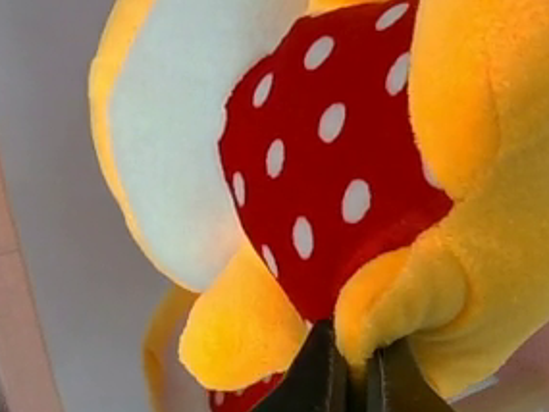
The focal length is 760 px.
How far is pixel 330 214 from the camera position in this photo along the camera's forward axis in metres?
0.144

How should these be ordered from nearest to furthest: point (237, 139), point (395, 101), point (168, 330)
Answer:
point (395, 101), point (237, 139), point (168, 330)

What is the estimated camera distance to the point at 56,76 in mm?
527

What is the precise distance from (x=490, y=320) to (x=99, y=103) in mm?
126

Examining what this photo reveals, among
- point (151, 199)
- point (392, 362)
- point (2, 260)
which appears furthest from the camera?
point (2, 260)

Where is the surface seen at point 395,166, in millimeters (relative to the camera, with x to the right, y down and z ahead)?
(22, -7, 133)

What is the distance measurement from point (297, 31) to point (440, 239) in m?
0.068

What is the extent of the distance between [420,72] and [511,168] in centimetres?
2.2

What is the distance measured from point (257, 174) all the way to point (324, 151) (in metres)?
0.025

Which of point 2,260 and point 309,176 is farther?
point 2,260

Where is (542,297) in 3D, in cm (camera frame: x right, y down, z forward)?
(4.9, 1.7, 13.3)

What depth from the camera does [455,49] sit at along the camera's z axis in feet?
0.378

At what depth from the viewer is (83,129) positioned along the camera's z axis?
538 mm

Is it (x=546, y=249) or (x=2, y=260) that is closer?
(x=546, y=249)

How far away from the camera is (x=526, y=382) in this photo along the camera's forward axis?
1.624 feet

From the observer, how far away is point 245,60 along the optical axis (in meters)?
0.189

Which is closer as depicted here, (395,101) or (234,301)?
(395,101)

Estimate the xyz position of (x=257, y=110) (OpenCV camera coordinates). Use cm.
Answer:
(-0.4, -2.1, 17.2)

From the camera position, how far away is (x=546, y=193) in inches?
4.82

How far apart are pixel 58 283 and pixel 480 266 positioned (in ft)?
1.498

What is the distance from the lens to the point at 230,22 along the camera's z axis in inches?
7.52

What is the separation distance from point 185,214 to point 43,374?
0.099 m

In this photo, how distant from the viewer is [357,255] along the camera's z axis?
136 mm
